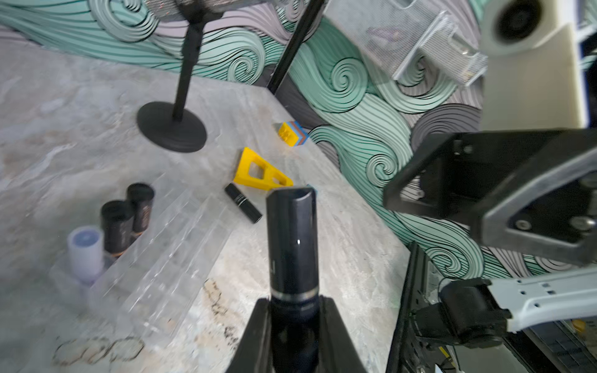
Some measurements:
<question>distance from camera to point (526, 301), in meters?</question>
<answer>about 0.306 m</answer>
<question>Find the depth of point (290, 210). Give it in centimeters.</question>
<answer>about 7.2 cm</answer>
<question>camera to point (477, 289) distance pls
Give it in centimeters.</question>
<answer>about 35.4 cm</answer>
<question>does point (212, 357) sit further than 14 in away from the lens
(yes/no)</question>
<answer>no</answer>
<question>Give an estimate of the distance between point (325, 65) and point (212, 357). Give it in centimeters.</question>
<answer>about 75.6 cm</answer>
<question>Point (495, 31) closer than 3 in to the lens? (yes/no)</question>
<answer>no</answer>
